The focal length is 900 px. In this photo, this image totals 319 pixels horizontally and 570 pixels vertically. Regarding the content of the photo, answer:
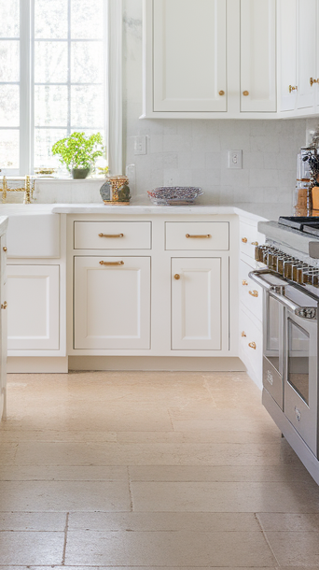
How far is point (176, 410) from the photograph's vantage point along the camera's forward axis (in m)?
4.27

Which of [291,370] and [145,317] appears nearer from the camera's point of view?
[291,370]

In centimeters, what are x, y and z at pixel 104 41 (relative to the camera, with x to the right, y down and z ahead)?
(-33, -148, 536)

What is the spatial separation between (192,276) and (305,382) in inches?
69.4

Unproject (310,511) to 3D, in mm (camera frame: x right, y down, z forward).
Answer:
(490, 734, 3127)

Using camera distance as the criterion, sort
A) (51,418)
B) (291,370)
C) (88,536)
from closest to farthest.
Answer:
(88,536) → (291,370) → (51,418)

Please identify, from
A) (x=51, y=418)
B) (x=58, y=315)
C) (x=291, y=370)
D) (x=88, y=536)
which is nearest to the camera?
(x=88, y=536)

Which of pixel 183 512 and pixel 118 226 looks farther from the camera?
pixel 118 226

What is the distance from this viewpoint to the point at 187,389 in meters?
4.68

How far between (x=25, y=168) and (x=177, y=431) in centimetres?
217

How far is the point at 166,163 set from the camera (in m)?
5.41

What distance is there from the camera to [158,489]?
329 centimetres

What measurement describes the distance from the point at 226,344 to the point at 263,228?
125cm

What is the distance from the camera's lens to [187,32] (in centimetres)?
495

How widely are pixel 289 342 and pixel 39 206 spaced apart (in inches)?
82.3

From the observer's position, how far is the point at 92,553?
276cm

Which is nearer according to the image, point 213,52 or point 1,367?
point 1,367

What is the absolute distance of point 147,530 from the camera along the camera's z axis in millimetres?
2939

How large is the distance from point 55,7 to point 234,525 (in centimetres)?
351

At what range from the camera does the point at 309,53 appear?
166 inches

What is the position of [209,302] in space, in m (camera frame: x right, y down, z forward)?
(0.27, 0.09, 4.95)

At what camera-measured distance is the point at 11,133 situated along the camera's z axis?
5423 mm

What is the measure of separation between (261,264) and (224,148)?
4.73ft
